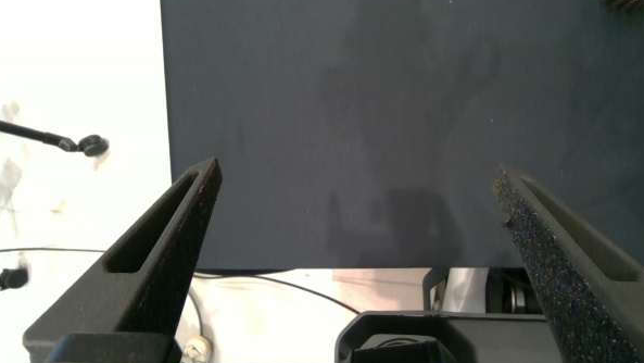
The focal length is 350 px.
Answer this for the image: the point at (546, 82) closer to the camera than the point at (585, 321)?
A: No
B: Yes
-> A: No
How far back from the lens is the point at (250, 92)?
A: 71.4 cm
B: 132.5 cm
C: 20.8 cm
D: 38.5 cm
-> D: 38.5 cm
In terms of distance from the camera, does the point at (158, 17) exceed the point at (455, 48)?
A: No
B: Yes
-> B: Yes
Can you tell how far the point at (353, 261) is from the camera?
A: 78.2 cm
B: 36.5 cm
-> B: 36.5 cm
